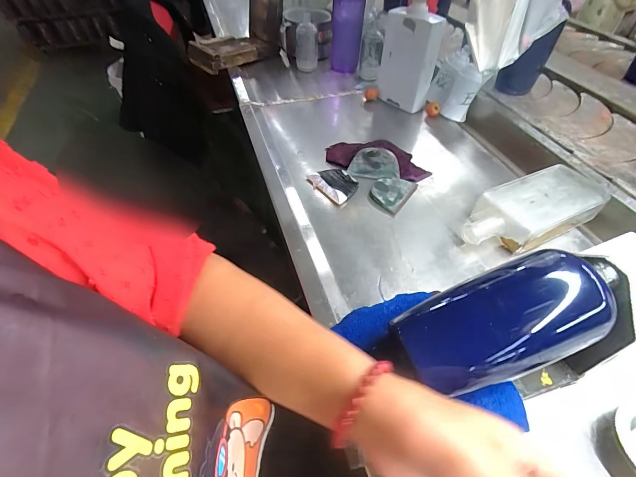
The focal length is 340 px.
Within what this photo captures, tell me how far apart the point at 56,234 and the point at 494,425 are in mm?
279

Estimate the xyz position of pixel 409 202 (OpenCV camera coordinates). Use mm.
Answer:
(144, -56, 530)

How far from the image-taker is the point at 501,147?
2.111 ft

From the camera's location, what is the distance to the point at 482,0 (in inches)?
18.45

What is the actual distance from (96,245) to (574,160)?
0.663 m

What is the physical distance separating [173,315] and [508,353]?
10.42 inches

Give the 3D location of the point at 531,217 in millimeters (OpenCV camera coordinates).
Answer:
(288, -28, 452)

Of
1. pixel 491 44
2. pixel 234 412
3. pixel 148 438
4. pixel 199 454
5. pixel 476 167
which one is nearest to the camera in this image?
pixel 148 438

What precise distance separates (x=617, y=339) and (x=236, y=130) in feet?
4.412

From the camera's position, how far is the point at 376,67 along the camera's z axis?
0.851m

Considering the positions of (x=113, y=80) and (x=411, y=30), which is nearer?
(x=411, y=30)

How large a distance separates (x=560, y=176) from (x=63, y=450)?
619 millimetres

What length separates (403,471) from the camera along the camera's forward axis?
20.4 centimetres

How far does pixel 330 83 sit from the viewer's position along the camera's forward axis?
85.7cm

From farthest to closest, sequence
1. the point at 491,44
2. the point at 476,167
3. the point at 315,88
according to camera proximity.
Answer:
the point at 315,88, the point at 476,167, the point at 491,44

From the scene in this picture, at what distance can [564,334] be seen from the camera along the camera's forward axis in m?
0.266

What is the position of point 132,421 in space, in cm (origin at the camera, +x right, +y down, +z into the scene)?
(-9.5, 9.4, 17.3)

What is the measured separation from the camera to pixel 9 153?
20.2 cm

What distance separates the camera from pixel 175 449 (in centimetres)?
18.8

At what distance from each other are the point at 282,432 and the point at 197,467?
151 mm

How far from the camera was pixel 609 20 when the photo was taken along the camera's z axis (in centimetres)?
97.1

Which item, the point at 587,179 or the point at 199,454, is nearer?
the point at 199,454

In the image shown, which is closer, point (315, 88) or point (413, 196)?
point (413, 196)
